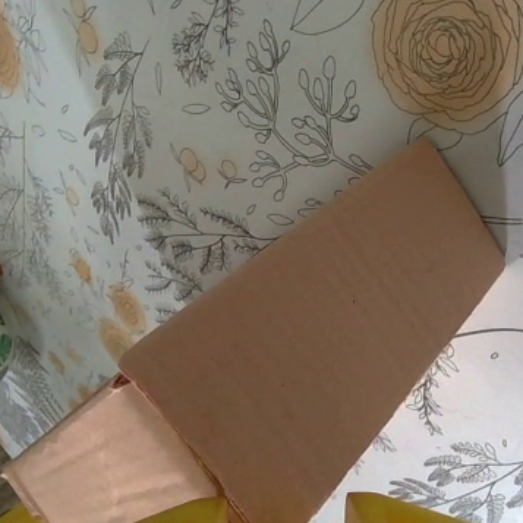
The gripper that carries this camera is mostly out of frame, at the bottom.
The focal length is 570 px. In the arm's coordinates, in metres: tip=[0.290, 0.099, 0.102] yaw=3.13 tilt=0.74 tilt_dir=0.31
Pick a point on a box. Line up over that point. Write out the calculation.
Box: pixel (267, 386)
Going straight down, the gripper lands at: (305, 505)
Offset right in the image ≈ -0.015 m
Offset up in the image ≈ 0.013 m
Image right, in the arm's axes = (cos(yaw), sin(yaw)) = (cos(3.13), sin(3.13)) = (-1.000, 0.012)
Image up, in the arm's axes = (-sin(yaw), cos(yaw)) = (-0.012, -1.000)
Move = offset right × image right + offset up × image up = -0.015 × (-1.000, 0.012) + 0.013 × (-0.012, -1.000) = (0.015, -0.013) m
Target = tip + move = (0.290, 0.099) + (0.015, -0.013) = (0.305, 0.086) m
Length of the move = √(0.015² + (-0.013)²) = 0.01985 m
Lined up already (within 0.02 m)? 0.01985 < 0.02, so yes
